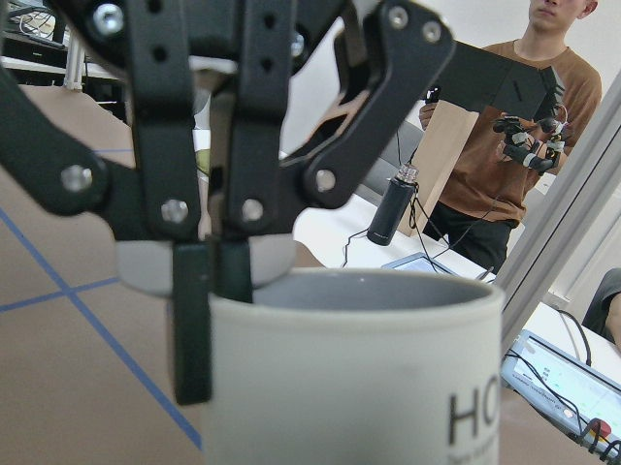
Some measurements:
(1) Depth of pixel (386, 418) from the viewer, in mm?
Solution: Roughly 94 millimetres
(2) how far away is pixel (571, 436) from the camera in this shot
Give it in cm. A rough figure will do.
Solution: Roughly 76 centimetres
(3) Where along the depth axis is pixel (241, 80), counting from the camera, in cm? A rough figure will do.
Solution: Roughly 10 centimetres
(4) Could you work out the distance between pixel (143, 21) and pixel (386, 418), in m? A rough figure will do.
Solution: Roughly 0.10 metres
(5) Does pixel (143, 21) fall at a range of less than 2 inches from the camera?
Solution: No
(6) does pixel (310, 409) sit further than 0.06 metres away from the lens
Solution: Yes
